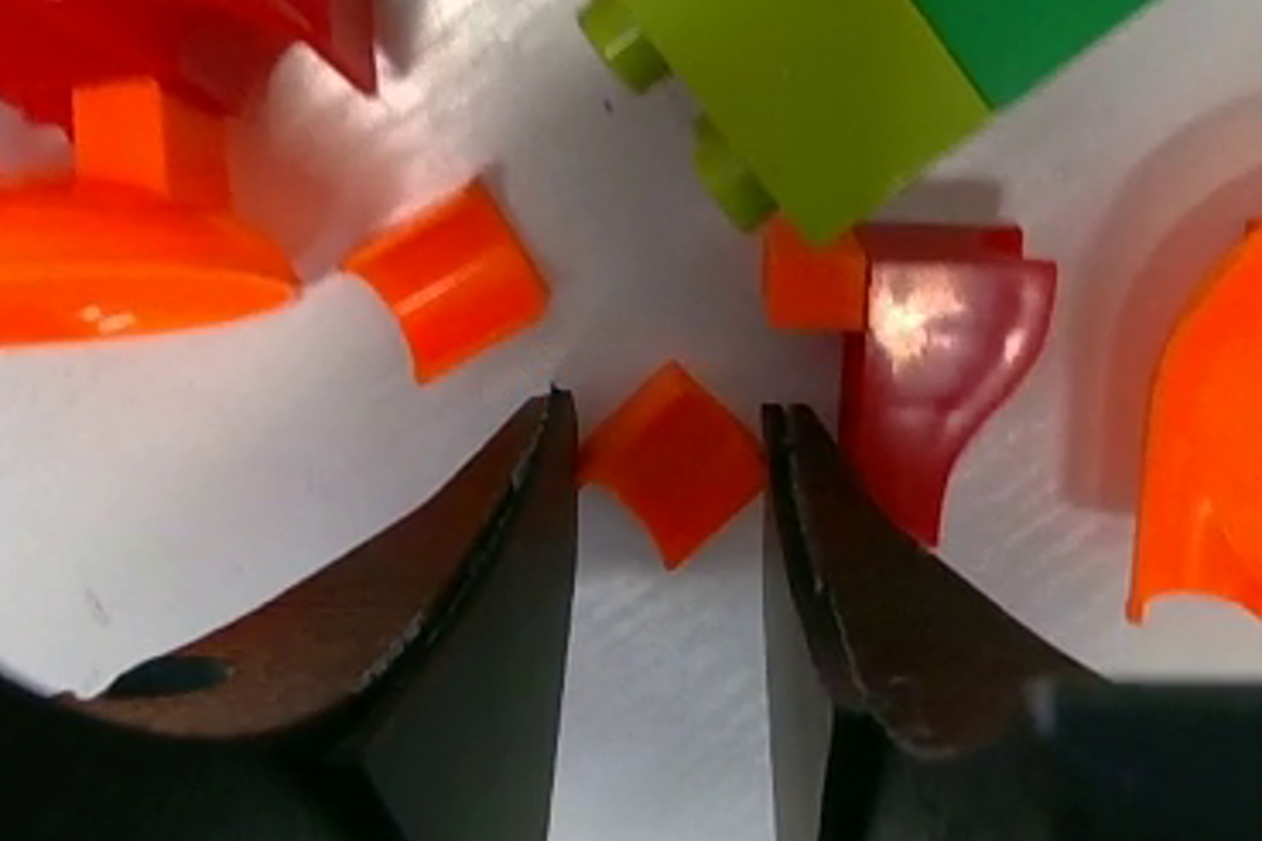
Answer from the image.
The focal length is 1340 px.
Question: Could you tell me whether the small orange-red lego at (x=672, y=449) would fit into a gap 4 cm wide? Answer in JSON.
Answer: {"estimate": true}

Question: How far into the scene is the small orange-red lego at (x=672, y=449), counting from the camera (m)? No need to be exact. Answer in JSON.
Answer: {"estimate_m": 0.15}

